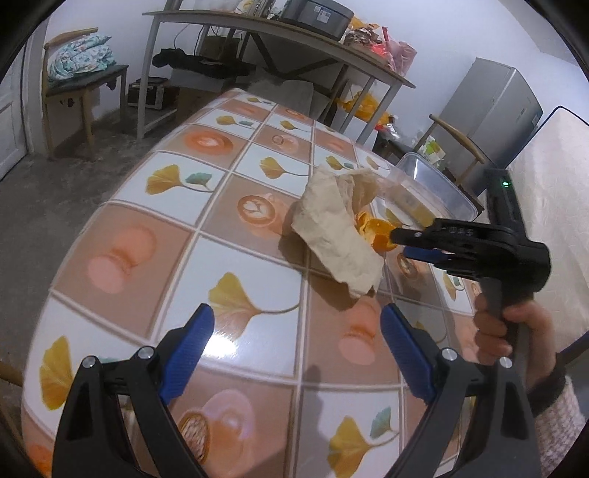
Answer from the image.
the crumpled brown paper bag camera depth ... 197 mm.
